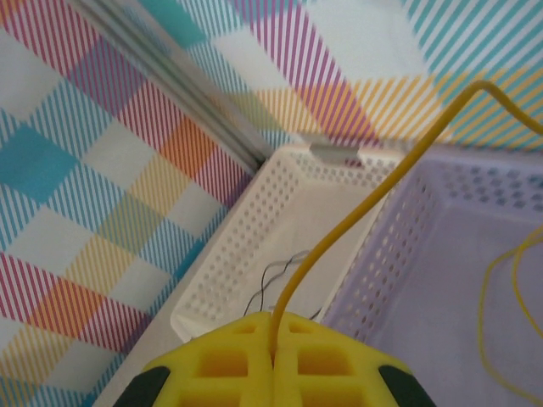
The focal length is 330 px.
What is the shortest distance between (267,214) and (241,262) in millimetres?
81

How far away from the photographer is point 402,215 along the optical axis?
33.0 centimetres

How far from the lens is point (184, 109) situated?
1.982 ft

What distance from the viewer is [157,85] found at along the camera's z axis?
56.7 cm

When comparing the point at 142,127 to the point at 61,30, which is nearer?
the point at 61,30

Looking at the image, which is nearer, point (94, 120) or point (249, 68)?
point (249, 68)

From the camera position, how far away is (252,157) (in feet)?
2.250

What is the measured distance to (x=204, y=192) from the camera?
26.32 inches

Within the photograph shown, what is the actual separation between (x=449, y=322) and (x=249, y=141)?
47.4 cm

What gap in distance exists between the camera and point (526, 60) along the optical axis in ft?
0.702

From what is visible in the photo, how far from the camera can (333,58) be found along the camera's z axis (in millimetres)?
319

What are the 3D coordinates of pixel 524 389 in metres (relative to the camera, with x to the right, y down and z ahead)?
(0.196, 0.141, 0.252)

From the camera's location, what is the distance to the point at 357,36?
10.92 inches

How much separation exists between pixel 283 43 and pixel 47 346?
599 mm

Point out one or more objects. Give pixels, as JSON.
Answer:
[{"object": "yellow cable", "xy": [373, 197]}]

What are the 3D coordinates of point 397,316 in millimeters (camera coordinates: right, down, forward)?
(133, 114, 339)

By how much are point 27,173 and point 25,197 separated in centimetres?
3.6

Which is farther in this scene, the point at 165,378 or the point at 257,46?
the point at 257,46
